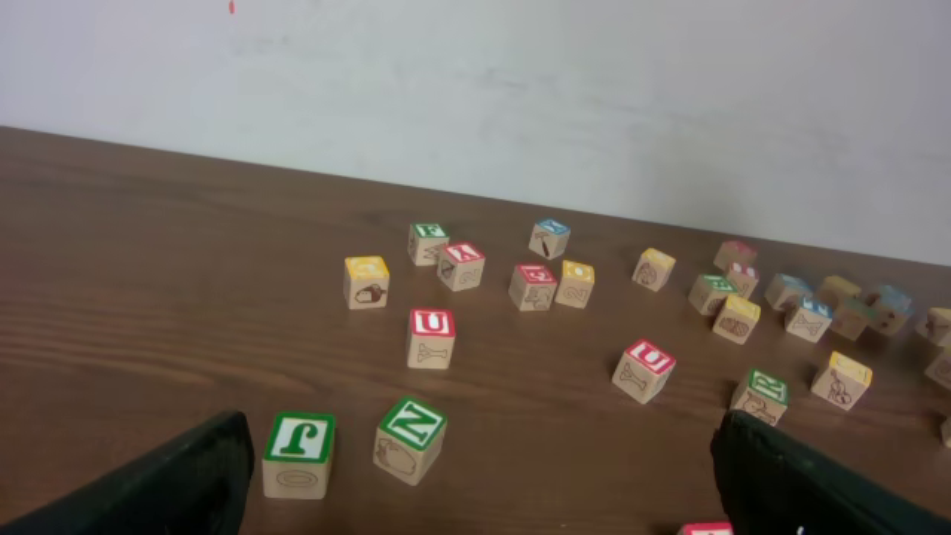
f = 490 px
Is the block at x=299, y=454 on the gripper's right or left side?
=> Left
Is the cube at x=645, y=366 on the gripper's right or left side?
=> Right
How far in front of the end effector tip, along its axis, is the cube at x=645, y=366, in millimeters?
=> 208 mm
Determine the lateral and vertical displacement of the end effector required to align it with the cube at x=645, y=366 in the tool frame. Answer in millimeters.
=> Right: 119 mm and down: 142 mm
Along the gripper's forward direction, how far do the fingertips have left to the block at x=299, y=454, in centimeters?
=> 9.9 cm
